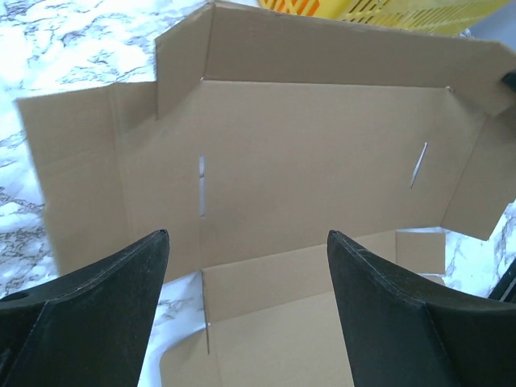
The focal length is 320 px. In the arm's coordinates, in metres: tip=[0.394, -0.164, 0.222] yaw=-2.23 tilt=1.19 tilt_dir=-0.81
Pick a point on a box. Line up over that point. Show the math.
Box: at (264, 143)
Spot straight below the gripper: (192, 265)
Error right in the image ~ 0.045 m
Error up in the image ~ 0.099 m
Image right, in the arm's axes = (cos(yaw), sin(yaw)) = (cos(-2.23), sin(-2.23)) = (-0.612, -0.790)
Image up, in the arm's axes = (-sin(yaw), cos(yaw)) = (0.790, -0.612)
Move = error right * image right + error up * image up = 0.045 * (-0.612, -0.790) + 0.099 * (0.790, -0.612) = (0.051, -0.096) m
New position = tip + move = (0.394, -0.164) + (0.051, -0.096) = (0.445, -0.260) m
Length of the move = sqrt(0.051**2 + (-0.096)**2) = 0.109 m
Already lined up (within 0.02 m)? 0.109 >= 0.02, so no
